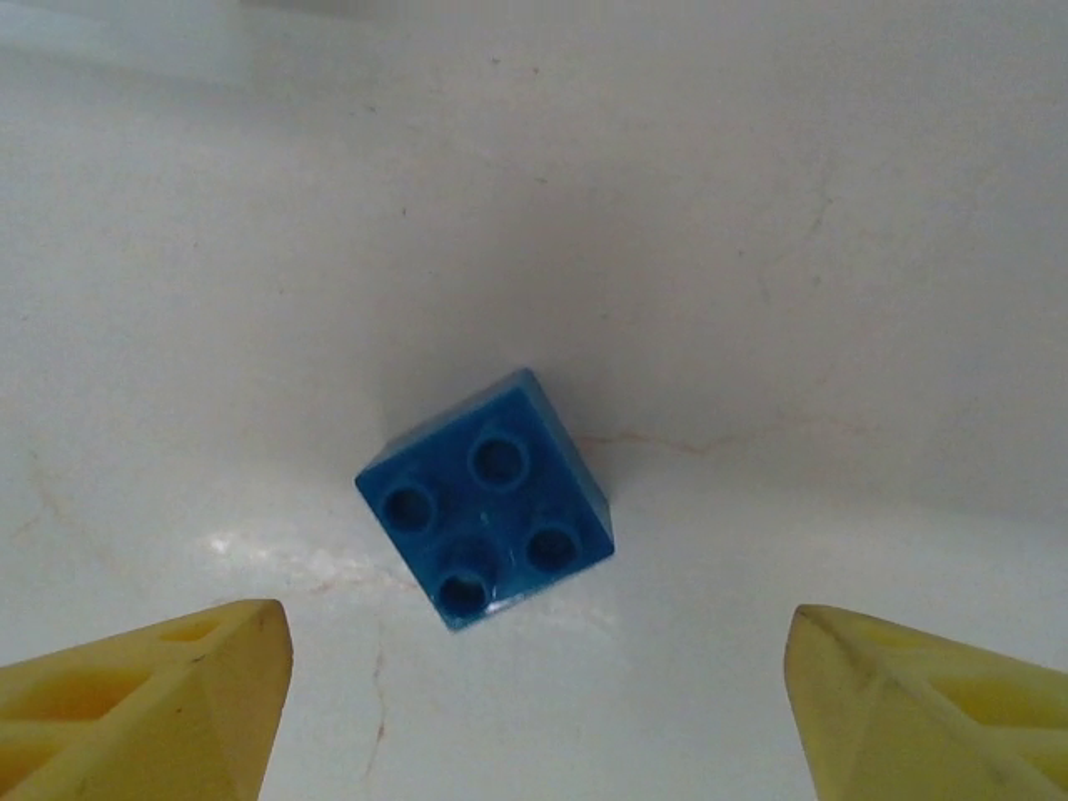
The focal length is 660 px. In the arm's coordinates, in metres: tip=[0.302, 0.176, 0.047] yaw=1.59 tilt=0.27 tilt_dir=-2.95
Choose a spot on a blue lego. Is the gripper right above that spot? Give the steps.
Blue lego: at (491, 508)
Going straight down, the gripper lands at: (543, 595)
Offset right in the picture: about -0.009 m
Offset up in the picture: about 0.014 m
Picture right, in the arm's axes = (cos(yaw), sin(yaw)) = (cos(1.59), sin(1.59)) = (-0.019, 1.000)
Picture up, in the arm's axes = (-sin(yaw), cos(yaw)) = (-1.000, -0.019)
Move = offset right * picture right + offset up * picture up = -0.009 * (-0.019, 1.000) + 0.014 * (-1.000, -0.019) = (-0.014, -0.009) m
Target = tip + move = (0.302, 0.176) + (-0.014, -0.009) = (0.288, 0.167) m
Length of the move = sqrt((-0.014)^2 + (-0.009)^2) = 0.017 m
Lined up (within 0.02 m)? 0.017 < 0.02, so yes
